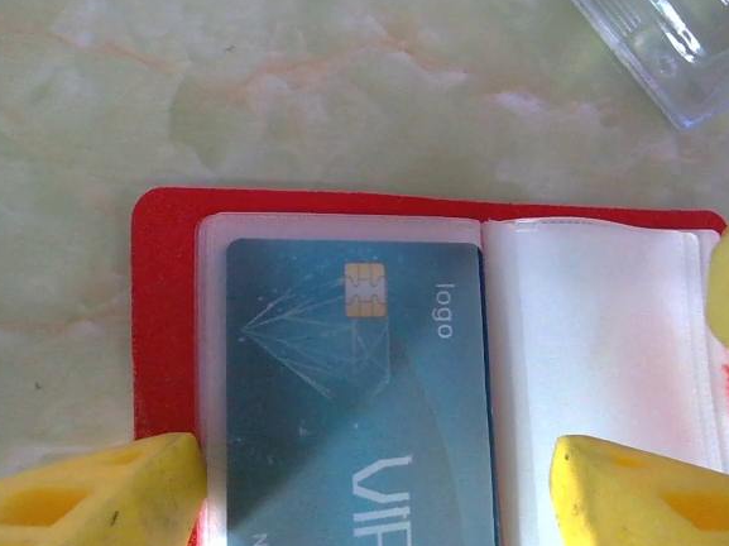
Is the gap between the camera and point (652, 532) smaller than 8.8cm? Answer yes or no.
Yes

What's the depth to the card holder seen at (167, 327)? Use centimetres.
9.7cm

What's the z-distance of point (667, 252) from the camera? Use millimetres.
134mm

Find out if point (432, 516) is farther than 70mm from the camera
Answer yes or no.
Yes

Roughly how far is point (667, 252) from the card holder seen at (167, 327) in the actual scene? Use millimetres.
128mm

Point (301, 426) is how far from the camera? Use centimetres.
9.6cm

